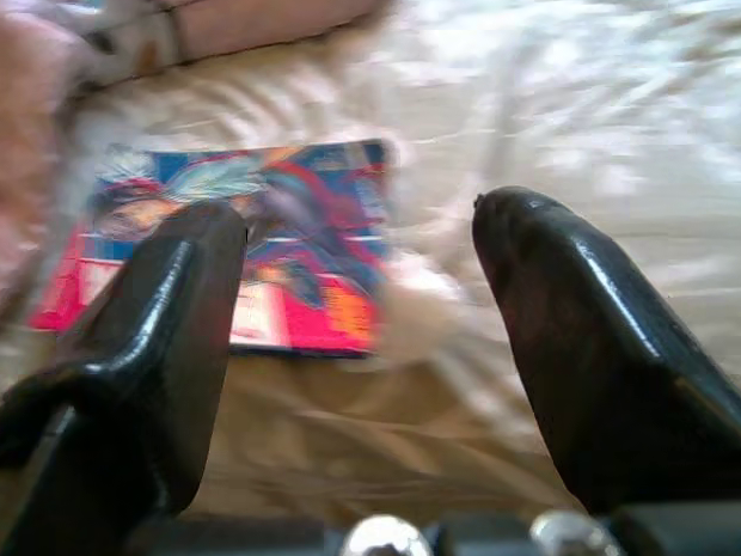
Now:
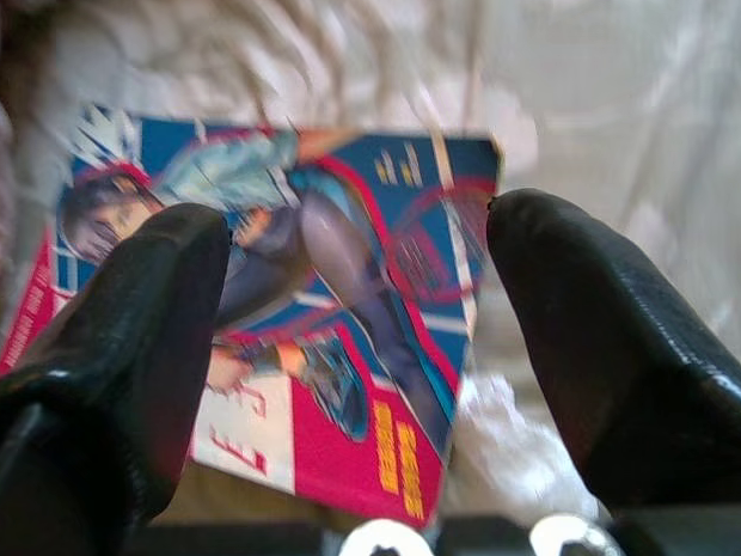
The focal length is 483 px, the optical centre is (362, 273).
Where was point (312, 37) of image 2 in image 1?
[266, 107]
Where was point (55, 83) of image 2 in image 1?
[75, 140]
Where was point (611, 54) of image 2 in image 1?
[444, 109]
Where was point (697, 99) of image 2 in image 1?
[491, 128]
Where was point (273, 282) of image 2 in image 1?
[253, 233]
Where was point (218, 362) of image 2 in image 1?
hidden
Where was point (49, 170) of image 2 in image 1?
[77, 187]
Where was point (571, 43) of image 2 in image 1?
[422, 105]
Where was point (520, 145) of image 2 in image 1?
[399, 155]
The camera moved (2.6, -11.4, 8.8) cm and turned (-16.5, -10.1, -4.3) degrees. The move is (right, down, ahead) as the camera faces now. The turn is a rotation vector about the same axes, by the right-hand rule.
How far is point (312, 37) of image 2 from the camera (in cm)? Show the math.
Match in image 1: (266, 107)
Lens distortion: small
Without the rotation = (266, 107) rotated by (16.5, 10.1, 4.3) degrees = (365, -71)
Parallax in y = -71 - 37 = -108 px
Pixels from centre = -71 - 273 = -344 px
Depth = (focal length * move down - pixels from centre * move ahead) / parallax = (483 * (-11.4) - (-344) * 8.8) / (-108) = (-5506.2 - (-3027.2)) / (-108) = -2479 / (-108) = 23.0 cm
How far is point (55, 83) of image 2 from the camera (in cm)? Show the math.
Match in image 1: (75, 140)
Lens distortion: small
Without the rotation = (75, 140) rotated by (16.5, 10.1, 4.3) degrees = (168, -28)
Parallax in x = 168 - 55 = 113 px
Pixels from centre = 168 - 362 = -194 px
Depth = (focal length * move right - pixels from centre * move ahead) / parallax = (483 * 2.6 - (-194) * 8.8) / 113 = (1255.8 - (-1707.2)) / 113 = 2963 / 113 = 26.2 cm
